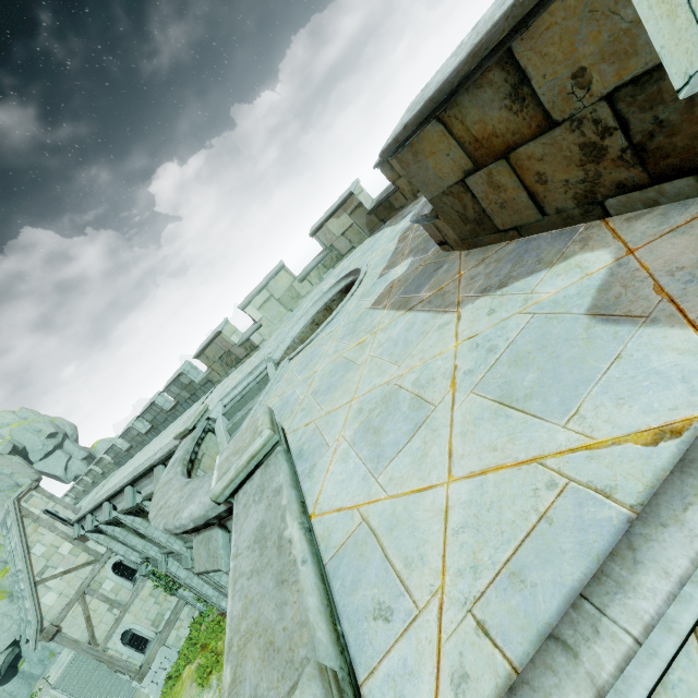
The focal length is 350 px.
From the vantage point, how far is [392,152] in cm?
356

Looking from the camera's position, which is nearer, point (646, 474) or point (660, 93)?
point (646, 474)

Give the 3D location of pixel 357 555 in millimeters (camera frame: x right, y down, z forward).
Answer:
(47, 1197, 2021)

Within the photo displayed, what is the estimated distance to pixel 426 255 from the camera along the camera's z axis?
16.9 ft

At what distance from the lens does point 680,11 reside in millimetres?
1652

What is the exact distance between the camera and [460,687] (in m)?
1.22

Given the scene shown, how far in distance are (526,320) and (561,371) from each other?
615 millimetres

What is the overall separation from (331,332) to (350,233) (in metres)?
6.42

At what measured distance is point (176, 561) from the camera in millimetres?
19766

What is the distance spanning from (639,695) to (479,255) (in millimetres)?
3471

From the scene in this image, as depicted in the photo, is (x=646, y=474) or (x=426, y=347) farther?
(x=426, y=347)

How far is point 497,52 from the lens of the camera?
214cm

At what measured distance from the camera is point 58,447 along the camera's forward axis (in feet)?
154

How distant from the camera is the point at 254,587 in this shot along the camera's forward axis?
7.43ft

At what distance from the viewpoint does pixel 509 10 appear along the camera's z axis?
186 centimetres

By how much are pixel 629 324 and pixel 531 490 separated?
0.98 meters

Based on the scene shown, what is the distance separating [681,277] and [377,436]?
2023mm

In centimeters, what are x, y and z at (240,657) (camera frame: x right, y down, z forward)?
(-59, 169, 191)

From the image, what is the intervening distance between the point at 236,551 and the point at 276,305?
34.0 ft

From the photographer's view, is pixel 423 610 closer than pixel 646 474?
No

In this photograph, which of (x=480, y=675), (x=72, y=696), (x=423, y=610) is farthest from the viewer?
(x=72, y=696)

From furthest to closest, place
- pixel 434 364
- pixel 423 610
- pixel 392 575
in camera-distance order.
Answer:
pixel 434 364, pixel 392 575, pixel 423 610

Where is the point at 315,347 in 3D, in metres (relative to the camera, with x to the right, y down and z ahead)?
(-0.60, -0.03, 6.32)
